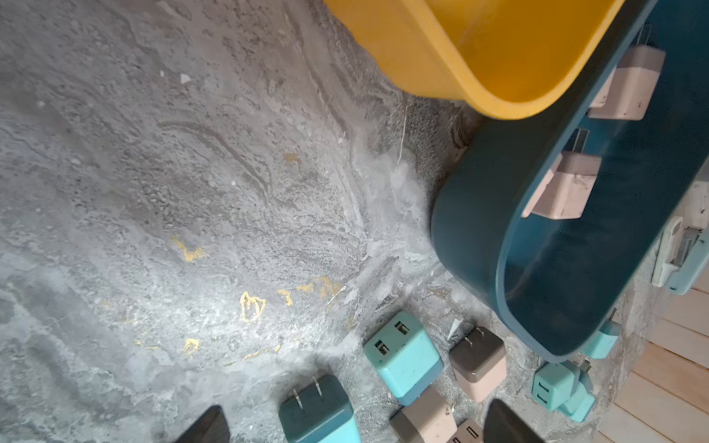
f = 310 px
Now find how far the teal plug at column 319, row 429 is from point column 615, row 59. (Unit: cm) Estimated: 22.6 cm.
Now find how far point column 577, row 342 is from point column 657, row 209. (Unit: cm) Estimated: 11.1 cm.
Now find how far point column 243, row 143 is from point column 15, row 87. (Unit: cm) Estimated: 7.2 cm.
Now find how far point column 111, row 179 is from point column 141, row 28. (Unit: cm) Estimated: 5.3 cm.
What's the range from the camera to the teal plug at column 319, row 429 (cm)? I'd say 17.1 cm.
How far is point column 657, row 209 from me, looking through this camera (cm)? Depth: 22.9 cm.
